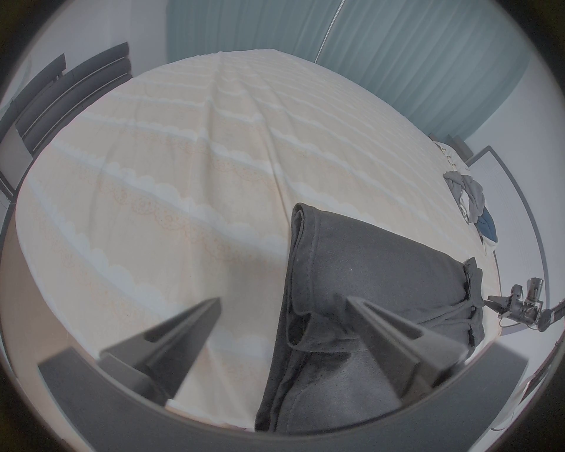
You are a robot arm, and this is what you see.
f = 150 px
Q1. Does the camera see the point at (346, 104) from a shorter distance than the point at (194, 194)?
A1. no

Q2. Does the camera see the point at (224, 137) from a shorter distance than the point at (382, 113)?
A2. yes

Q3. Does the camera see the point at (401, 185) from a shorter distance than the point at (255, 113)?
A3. no

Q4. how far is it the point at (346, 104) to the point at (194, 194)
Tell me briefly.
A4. Straight line: 18.8 inches.

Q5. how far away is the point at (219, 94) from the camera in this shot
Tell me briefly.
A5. The camera is 7.8 inches from the point at (219, 94).

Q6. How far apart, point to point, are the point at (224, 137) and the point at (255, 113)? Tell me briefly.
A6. 3.0 inches

